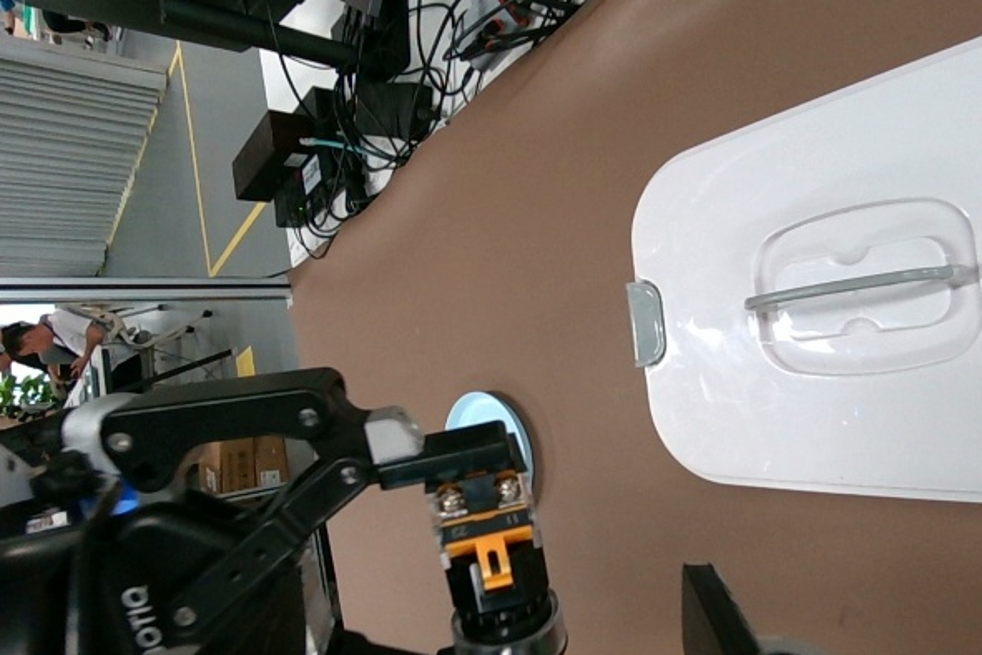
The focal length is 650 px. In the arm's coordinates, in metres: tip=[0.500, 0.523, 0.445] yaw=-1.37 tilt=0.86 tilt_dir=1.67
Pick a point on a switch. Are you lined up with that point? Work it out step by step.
Switch: pixel (492, 551)
Spot straight below the gripper: (914, 430)
Gap right in the image ≈ -0.025 m
Gap up in the image ≈ -0.005 m
Image right, in the arm's axes = (cos(yaw), sin(yaw)) = (cos(-1.37), sin(-1.37)) = (0.199, -0.980)
Image up, in the arm's axes = (-sin(yaw), cos(yaw)) = (0.980, 0.199)
Move = gap right × image right + gap up × image up = -0.025 × (0.199, -0.980) + (-0.005) × (0.980, 0.199) = (-0.010, 0.024) m
Goal = tip + move = (0.500, 0.523) + (-0.010, 0.024) = (0.490, 0.547) m
Length of the move = √((-0.010)² + 0.024²) = 0.026 m
Lined up (within 0.02 m)? 0.026 ≥ 0.02, so no
